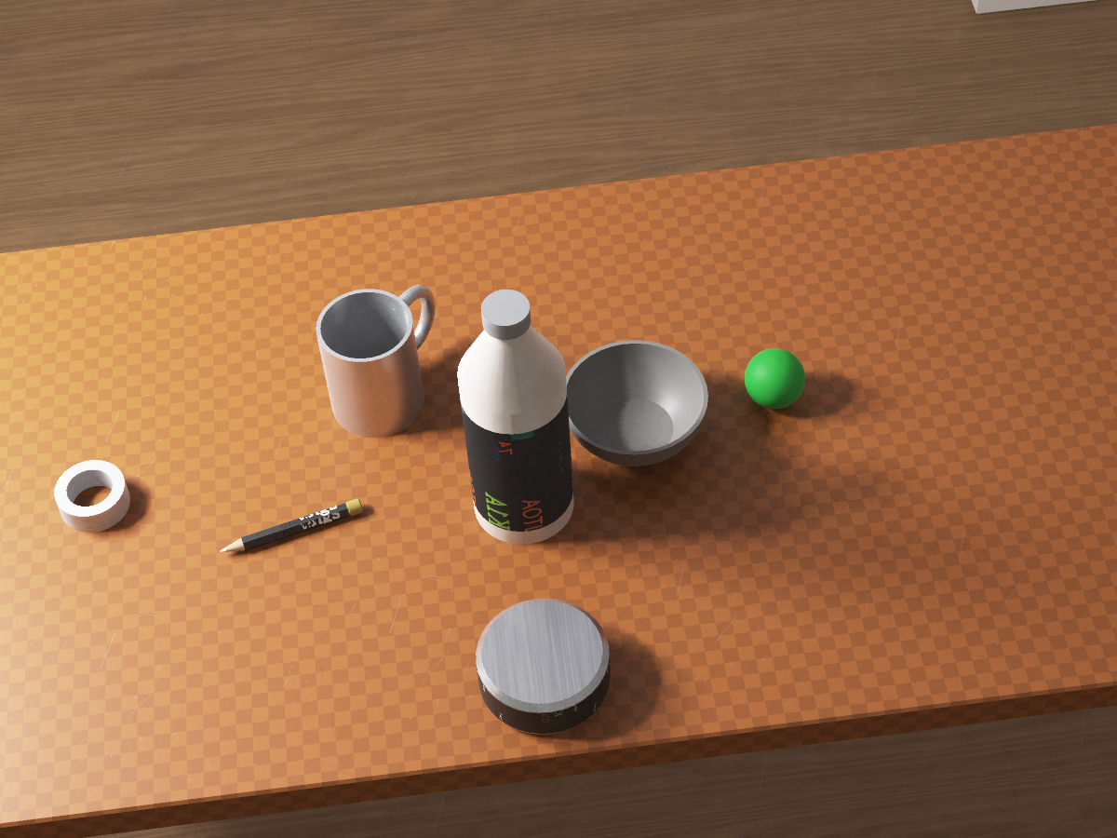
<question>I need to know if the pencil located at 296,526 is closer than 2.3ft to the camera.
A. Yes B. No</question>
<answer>B.</answer>
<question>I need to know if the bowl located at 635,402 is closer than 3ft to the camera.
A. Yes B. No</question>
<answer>B.</answer>
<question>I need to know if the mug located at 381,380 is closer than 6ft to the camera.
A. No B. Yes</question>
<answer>B.</answer>
